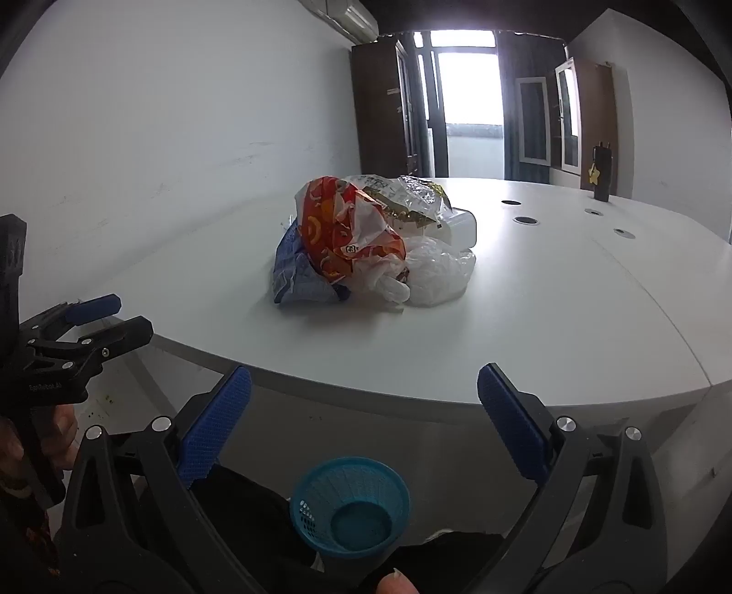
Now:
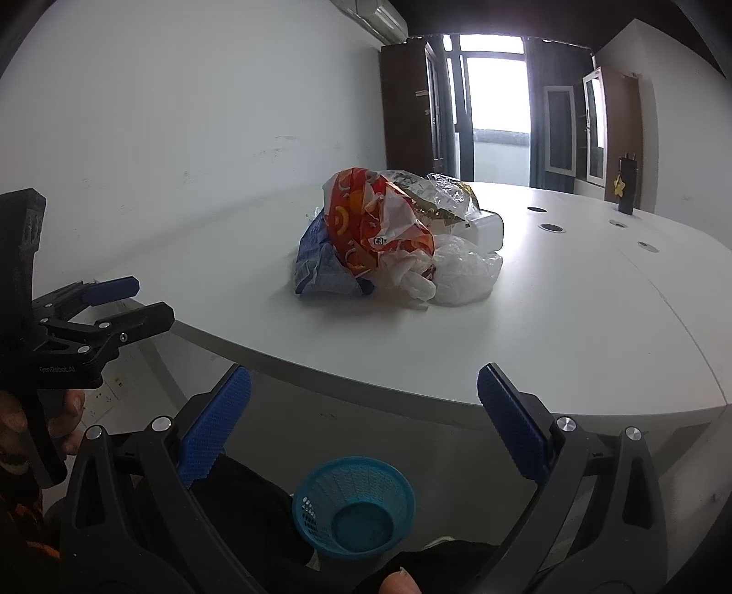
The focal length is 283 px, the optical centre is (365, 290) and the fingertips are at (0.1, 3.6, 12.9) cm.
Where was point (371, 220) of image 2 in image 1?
[342, 229]
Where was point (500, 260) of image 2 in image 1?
[473, 258]
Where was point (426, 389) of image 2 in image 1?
[407, 389]
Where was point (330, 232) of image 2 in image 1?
[303, 242]
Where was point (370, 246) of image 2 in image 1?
[343, 254]
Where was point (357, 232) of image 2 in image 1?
[330, 241]
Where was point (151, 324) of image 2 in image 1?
[131, 338]
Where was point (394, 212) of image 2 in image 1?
[364, 220]
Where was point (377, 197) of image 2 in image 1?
[347, 206]
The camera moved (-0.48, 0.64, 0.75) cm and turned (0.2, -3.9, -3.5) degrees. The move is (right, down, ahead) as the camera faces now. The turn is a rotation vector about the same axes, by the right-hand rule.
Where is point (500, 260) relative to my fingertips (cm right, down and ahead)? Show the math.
Match in image 1: (473, 258)
Lens distortion: small
Corrected for the turn = (473, 258) rotated by (-0.2, 3.9, 3.5) degrees = (497, 266)
Disparity in y = 266 - 260 = 6 px, too small to triangulate
Estimated depth ≈ 29.0 cm
Right of the camera ≈ 15.1 cm
Down from the camera ≈ -3.4 cm
Offset = (right, down, depth) - fingertips = (15.1, -3.4, 29.0) - (0.1, 3.6, 12.9) = (15.0, -7.0, 16.1) cm
Between the fingers? no
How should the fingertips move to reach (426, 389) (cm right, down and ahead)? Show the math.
Match in image 1: (407, 389)
Lens distortion: small
Corrected for the turn = (407, 389) rotated by (-0.2, 3.9, 3.5) degrees = (421, 394)
Disparity in x = 421 - 426 = -5 px, too small to triangulate
Estimated depth ≈ 18.5 cm
Right of the camera ≈ 4.2 cm
Down from the camera ≈ 7.0 cm
Offset = (right, down, depth) - fingertips = (4.2, 7.0, 18.5) - (0.1, 3.6, 12.9) = (4.1, 3.4, 5.6) cm
Between the fingers? no
